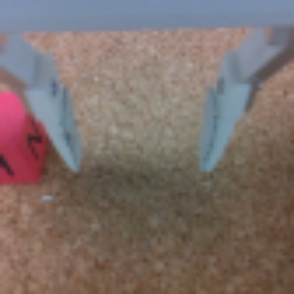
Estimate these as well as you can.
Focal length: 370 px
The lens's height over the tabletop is 17.3 cm.
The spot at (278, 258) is 0.0 cm above the tabletop.
